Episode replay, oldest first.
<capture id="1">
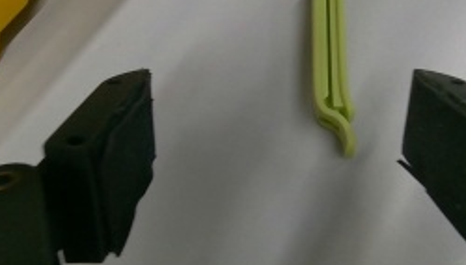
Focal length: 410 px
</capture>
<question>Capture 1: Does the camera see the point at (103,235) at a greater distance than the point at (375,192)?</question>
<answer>no</answer>
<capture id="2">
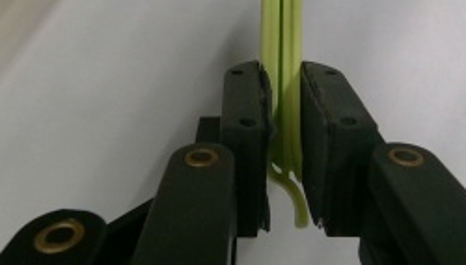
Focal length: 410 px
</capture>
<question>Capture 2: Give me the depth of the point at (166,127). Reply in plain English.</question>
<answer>The point at (166,127) sits about 5.5 inches away.</answer>
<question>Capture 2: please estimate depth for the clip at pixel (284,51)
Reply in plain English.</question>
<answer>Around 3.6 inches.</answer>
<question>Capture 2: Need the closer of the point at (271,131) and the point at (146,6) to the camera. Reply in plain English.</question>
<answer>That would be the point at (271,131).</answer>
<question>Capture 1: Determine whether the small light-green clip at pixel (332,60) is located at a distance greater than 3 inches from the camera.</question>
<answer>yes</answer>
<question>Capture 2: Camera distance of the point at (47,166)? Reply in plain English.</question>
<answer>The camera is 5.6 inches from the point at (47,166).</answer>
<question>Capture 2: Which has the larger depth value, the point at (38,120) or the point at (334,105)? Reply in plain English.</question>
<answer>The farther one is the point at (38,120).</answer>
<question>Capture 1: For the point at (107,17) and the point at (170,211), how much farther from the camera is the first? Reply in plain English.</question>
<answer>Depth difference is 1.1 inches.</answer>
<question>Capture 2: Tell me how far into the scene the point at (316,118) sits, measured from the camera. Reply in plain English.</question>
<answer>Approximately 3.3 inches.</answer>
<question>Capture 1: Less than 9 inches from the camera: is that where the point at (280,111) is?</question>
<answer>yes</answer>
